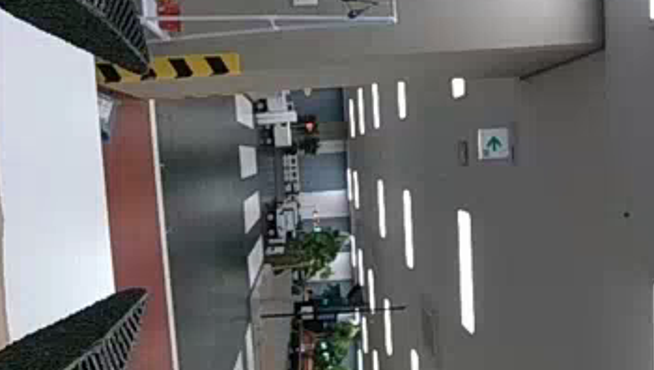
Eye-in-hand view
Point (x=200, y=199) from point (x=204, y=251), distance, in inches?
21.5 in
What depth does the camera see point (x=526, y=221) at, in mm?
3034 mm
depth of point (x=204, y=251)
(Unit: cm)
416.7 cm
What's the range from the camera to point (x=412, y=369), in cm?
682.4 cm
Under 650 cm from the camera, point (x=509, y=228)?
Yes
